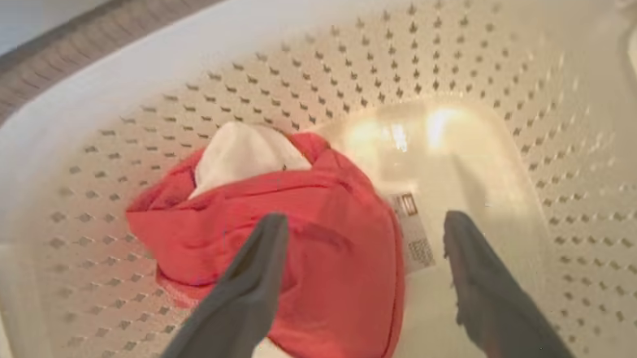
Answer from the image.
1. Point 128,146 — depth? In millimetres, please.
The depth is 224 millimetres.
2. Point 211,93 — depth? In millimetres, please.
The depth is 210 millimetres.
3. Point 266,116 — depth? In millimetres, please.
The depth is 242 millimetres.
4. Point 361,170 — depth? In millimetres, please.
The depth is 276 millimetres.
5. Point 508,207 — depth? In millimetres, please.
The depth is 251 millimetres.
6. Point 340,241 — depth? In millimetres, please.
The depth is 224 millimetres.
